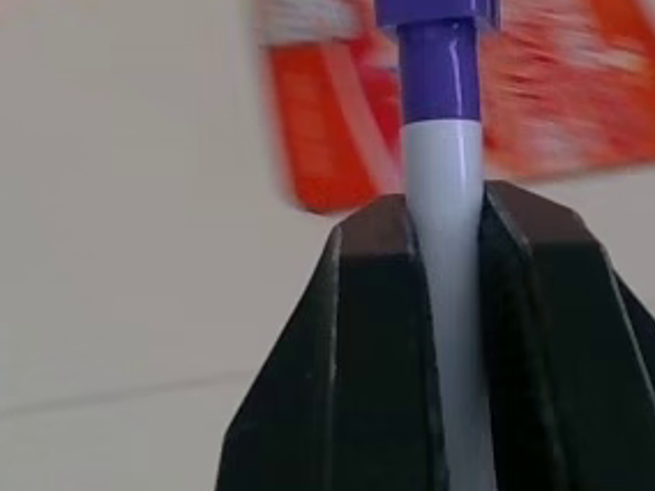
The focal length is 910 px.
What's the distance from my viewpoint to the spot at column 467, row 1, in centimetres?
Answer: Its depth is about 9.7 centimetres.
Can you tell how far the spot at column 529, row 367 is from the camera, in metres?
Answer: Estimated at 0.067 metres.
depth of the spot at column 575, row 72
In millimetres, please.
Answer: About 465 millimetres.
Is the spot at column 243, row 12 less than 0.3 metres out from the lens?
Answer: no
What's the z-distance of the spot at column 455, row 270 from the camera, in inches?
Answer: Estimated at 3.6 inches.
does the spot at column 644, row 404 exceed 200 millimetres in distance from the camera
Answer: no
